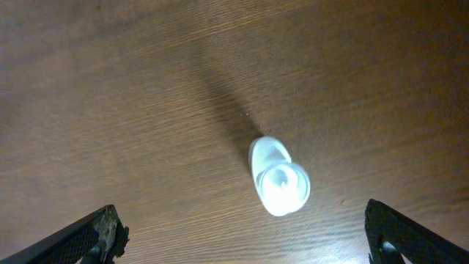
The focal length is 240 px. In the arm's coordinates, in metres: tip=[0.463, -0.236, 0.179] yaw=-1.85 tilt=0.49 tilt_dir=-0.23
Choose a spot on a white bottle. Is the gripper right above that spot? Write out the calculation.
White bottle: pixel (279, 175)
Spot straight below the gripper: (237, 171)
Error right in the picture ≈ 0.031 m
Error up in the picture ≈ 0.009 m
Picture right, in the arm's axes = (cos(yaw), sin(yaw)) = (cos(-1.85), sin(-1.85)) = (-0.276, -0.961)
Picture up, in the arm's axes = (-sin(yaw), cos(yaw)) = (0.961, -0.276)
Move = error right · picture right + error up · picture up = 0.031 · (-0.276, -0.961) + 0.009 · (0.961, -0.276) = (0.000, -0.032) m
New position = tip + move = (0.463, -0.236) + (0.000, -0.032) = (0.463, -0.268) m
Length of the move = √(0.000² + (-0.032)²) = 0.032 m
Lined up (within 0.02 m)? 0.032 ≥ 0.02, so no
